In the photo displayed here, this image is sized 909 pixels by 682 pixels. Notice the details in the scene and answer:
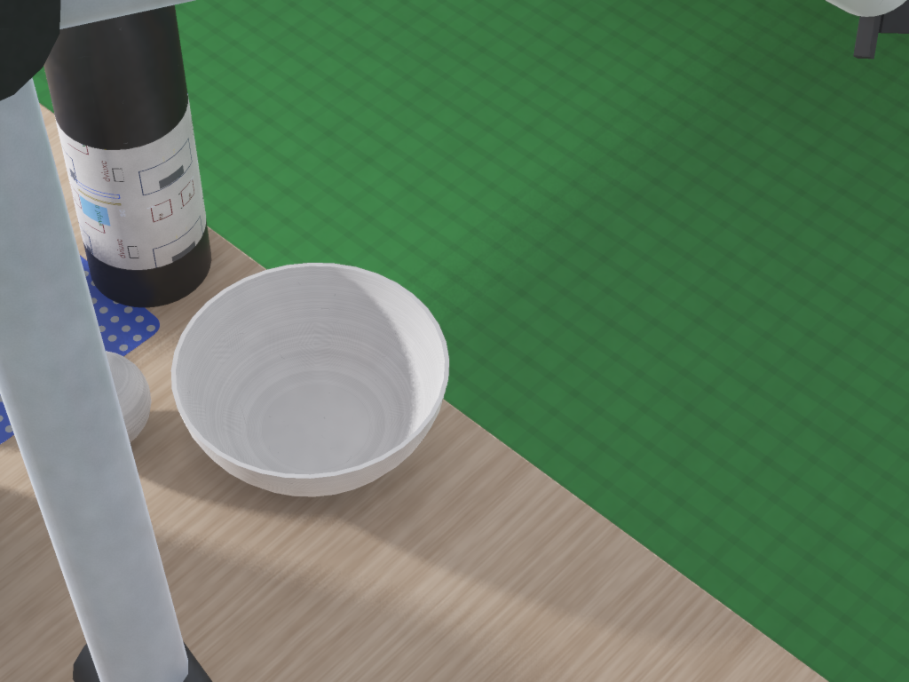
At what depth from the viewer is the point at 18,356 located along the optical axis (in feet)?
2.355

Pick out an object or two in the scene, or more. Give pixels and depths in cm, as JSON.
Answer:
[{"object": "bowl", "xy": [311, 377], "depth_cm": 126.9}]

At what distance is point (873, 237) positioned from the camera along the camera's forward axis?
2.502 meters

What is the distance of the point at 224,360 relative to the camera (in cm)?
124.8

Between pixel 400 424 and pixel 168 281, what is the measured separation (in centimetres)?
20.4

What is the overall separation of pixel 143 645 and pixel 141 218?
0.425 meters

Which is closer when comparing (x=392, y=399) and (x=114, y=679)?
(x=114, y=679)

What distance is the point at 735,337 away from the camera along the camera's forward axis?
238.9cm

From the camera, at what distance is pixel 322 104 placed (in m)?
2.669

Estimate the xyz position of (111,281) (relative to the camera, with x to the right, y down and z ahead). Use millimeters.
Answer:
(-241, -42, 1302)

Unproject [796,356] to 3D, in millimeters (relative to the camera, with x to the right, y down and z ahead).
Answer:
(437, 20, 2368)

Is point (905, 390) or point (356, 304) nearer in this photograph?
point (356, 304)

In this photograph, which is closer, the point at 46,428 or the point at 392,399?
the point at 46,428

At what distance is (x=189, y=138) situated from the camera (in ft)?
4.065

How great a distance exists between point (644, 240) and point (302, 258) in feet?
1.507

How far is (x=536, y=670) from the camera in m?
1.130

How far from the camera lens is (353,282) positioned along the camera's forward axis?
1.255 metres

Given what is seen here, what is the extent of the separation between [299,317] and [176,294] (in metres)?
0.104
